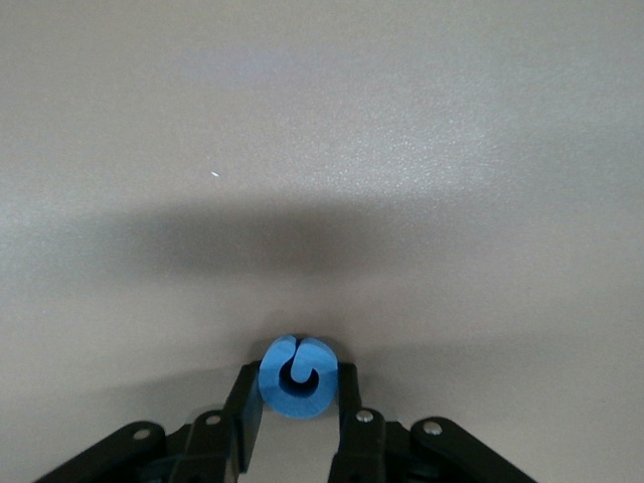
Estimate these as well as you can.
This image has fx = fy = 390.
Along the camera's viewing axis, the round blue letter near [298, 377] is 0.14 m out.
The camera depth at the spot at pixel [164, 414] is 0.16 m.
In this image, the depth of the spot at pixel [406, 374] is roughly 0.15 m.
The z-distance from the camera to the spot at pixel [540, 20] is 0.14 m.
